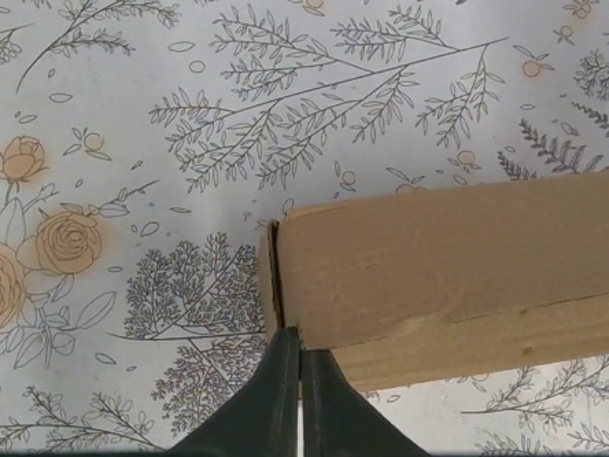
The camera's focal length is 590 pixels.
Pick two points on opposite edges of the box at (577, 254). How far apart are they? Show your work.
Real size ≈ 5.7 cm
Edges: (567, 176), (591, 355)
Size in pixels = √((591 − 567)² + (355 − 176)²) = 181 px
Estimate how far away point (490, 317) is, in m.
0.177
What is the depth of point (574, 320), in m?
0.180
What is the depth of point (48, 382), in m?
0.239
